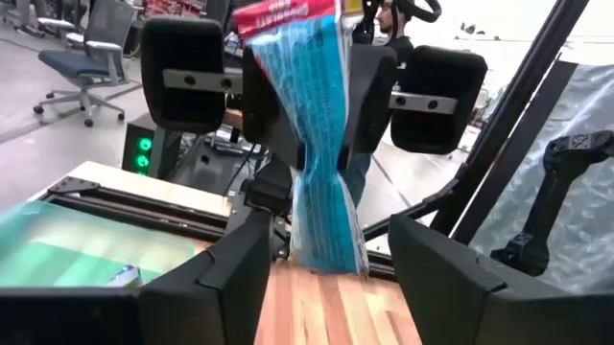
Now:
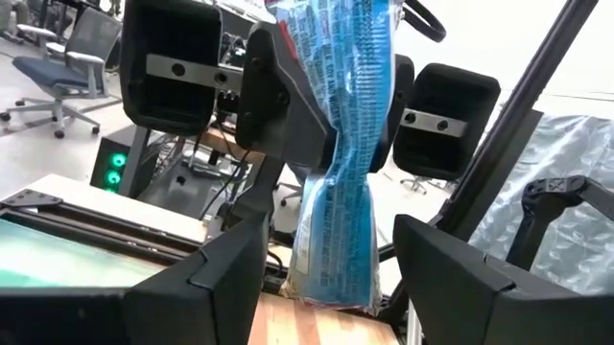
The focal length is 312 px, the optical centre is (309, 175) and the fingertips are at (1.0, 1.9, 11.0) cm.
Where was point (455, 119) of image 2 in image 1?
[445, 97]
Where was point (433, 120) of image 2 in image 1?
[422, 101]
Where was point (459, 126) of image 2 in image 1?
[449, 104]
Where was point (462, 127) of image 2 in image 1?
[453, 105]
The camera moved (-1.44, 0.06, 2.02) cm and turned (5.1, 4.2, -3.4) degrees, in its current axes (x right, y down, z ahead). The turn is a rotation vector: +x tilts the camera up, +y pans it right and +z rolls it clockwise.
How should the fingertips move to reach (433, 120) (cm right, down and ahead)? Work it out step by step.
Match in image 1: (422, 101)
Lens distortion: small
Corrected for the turn = (422, 101) rotated by (-5.1, -4.2, 3.4) degrees = (398, 137)
Disparity in x = 398 - 433 = -35 px
Pixels from centre = 398 - 309 = 89 px
Depth = (focal length * move right - pixels from centre * move ahead) / disparity = (312 * (-1.44) - 89 * 2.02) / (-35) = (-449.28 - 179.78) / (-35) = -629.06 / (-35) = 18.0 cm
Right of the camera = (x - centre x) * depth / focal length = (433 - 309) * 18.0 / 312 = 7.2 cm
Down from the camera = (y - centre y) * depth / focal length = (120 - 175) * 18.0 / 312 = -3.2 cm
From the fingertips = (right, down, depth) - fingertips = (7.2, -3.2, 18.0) - (1.0, 1.9, 11.0) = (6.2, -5.1, 7.0) cm
Between the fingers? no
